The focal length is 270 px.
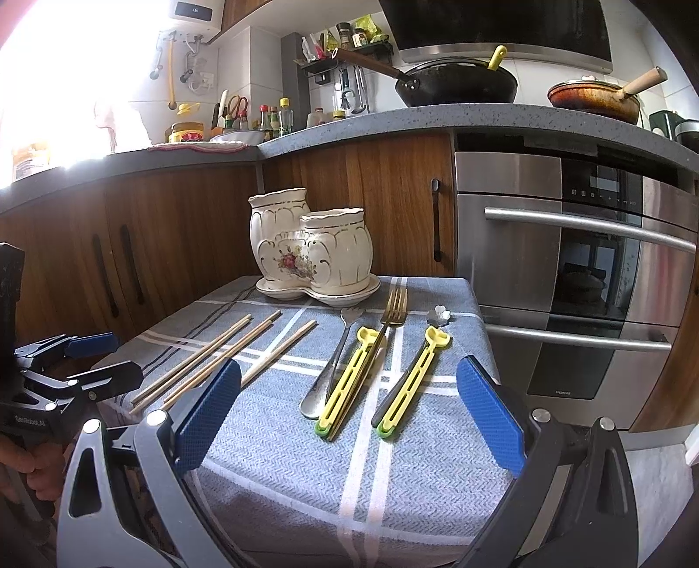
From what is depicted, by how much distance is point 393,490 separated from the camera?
0.111 metres

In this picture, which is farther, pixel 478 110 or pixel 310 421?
pixel 478 110

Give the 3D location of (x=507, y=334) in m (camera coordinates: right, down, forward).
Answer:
(0.290, 0.085, 0.417)

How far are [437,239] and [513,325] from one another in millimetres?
226

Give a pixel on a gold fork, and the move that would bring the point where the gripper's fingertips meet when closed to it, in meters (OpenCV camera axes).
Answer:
[393,306], offset (0.056, -0.013, 0.191)

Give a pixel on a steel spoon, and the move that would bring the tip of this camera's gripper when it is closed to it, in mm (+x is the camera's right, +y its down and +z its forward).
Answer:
(328, 372), offset (-16, 35, 89)

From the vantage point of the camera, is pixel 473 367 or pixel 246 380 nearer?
pixel 473 367

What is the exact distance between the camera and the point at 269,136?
837 mm

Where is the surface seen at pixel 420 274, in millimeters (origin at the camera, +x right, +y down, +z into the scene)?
(146, -25, 514)

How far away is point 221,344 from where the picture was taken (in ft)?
0.897

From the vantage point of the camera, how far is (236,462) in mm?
131

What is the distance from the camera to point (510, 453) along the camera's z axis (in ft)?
0.191

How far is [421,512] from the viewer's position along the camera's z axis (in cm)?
9.5

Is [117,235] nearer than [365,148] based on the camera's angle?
Yes

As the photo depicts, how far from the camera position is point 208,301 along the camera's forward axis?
0.403m

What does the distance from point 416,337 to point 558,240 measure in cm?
33.9

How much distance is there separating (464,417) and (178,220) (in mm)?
563

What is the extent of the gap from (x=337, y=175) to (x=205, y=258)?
335 millimetres

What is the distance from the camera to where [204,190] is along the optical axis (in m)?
0.501
